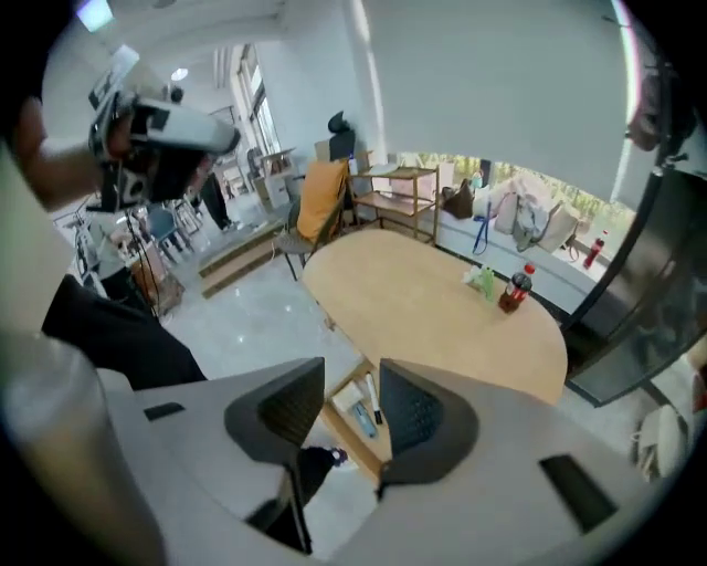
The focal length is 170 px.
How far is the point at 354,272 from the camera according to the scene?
64.2 cm

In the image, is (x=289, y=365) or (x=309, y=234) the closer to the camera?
(x=289, y=365)

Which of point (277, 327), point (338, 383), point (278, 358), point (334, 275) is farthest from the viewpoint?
point (277, 327)

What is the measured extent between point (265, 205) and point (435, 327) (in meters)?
3.204

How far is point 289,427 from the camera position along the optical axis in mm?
69

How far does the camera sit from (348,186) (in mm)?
1309

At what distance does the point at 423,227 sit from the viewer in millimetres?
1282

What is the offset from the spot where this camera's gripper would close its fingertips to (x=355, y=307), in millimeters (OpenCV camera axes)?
(9, 33, 409)

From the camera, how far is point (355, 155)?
122.3 cm

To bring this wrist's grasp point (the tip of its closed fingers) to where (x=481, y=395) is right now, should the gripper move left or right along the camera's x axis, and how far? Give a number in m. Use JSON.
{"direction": "right", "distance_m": 0.062}

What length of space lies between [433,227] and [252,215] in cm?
269.2

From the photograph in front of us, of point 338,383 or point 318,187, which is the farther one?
point 318,187

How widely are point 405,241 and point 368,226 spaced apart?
0.972m

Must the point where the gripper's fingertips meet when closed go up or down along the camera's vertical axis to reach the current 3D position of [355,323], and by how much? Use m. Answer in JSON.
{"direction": "down", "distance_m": 0.072}

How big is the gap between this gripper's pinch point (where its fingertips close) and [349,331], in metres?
0.365

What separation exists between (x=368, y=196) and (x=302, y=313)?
1.111m

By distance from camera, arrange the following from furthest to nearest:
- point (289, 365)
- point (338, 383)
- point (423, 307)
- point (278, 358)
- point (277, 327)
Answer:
point (277, 327) > point (278, 358) > point (423, 307) > point (338, 383) > point (289, 365)

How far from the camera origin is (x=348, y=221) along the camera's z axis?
1720mm

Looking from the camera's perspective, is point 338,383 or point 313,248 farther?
point 313,248

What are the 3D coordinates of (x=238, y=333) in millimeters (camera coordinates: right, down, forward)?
(-890, 406, 1096)

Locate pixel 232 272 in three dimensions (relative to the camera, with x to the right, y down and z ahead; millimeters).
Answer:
(-1305, -83, 1557)

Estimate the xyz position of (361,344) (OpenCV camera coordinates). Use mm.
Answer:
(19, 170, 425)

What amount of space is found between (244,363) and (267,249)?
1.262 metres

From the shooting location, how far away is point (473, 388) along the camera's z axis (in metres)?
0.061

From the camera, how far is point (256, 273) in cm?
161.7

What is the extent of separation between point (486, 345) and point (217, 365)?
1499mm

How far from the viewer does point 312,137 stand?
1.739 meters
